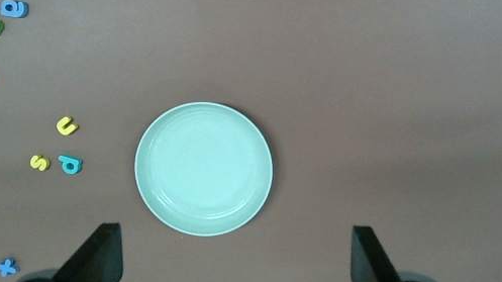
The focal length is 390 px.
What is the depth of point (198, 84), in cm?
57.1
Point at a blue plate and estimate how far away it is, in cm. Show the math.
Position in the image: (204, 161)
Opposite edges: (135, 168), (272, 168)
Apparent size = 272 - 135 = 137 px
Real size ~ 19.8 cm
Depth = focal length * real size / apparent size = 390 * 19.8 / 137 = 56.4 cm
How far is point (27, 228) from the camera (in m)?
0.603
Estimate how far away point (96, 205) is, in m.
0.597
